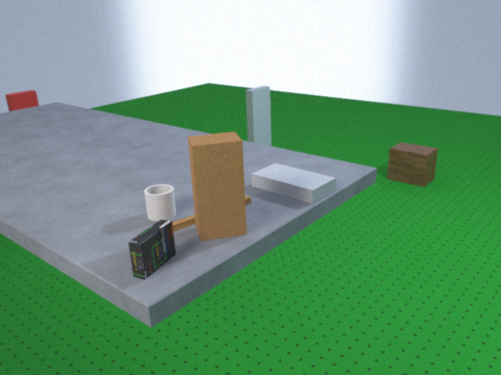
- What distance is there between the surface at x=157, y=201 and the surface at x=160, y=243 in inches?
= 5.0
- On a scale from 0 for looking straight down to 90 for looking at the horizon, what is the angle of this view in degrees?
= 68
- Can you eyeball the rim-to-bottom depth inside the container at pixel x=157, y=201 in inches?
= 1.5
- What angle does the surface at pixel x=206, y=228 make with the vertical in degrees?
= 0
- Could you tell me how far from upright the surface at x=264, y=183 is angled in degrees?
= 0
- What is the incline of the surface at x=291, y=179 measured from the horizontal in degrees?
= 0
